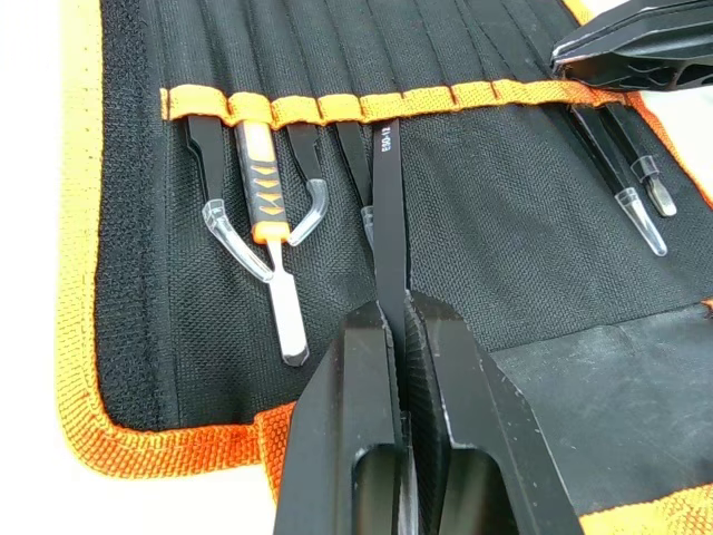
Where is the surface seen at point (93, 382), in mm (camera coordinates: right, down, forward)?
(-58, 26, 96)

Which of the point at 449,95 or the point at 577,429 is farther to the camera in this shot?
the point at 449,95

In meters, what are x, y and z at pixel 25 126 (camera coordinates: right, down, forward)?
(-0.102, -0.043, 0.134)

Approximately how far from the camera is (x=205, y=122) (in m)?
0.133

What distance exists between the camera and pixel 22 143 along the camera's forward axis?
0.132 metres

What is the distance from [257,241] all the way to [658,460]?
13.0cm

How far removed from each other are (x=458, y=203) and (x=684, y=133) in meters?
0.126

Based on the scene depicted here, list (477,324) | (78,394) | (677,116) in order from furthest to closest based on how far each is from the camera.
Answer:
(677,116), (477,324), (78,394)

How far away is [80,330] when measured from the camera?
0.328 ft

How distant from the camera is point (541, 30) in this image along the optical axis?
0.200 metres

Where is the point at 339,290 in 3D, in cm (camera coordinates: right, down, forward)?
(-0.5, 0.7, 12.5)

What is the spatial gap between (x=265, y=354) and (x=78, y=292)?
0.153 feet

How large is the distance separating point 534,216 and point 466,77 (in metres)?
0.064

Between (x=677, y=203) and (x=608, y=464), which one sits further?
(x=677, y=203)

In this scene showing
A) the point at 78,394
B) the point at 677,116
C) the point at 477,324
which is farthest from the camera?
the point at 677,116

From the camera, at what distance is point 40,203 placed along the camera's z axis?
0.125m

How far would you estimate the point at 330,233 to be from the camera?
0.134 m

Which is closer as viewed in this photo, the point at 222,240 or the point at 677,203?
the point at 222,240

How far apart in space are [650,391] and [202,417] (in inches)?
5.10

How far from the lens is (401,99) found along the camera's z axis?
0.522ft

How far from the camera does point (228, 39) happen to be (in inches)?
6.10

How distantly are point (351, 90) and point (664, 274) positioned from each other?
12.8 centimetres

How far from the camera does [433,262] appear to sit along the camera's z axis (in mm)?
137
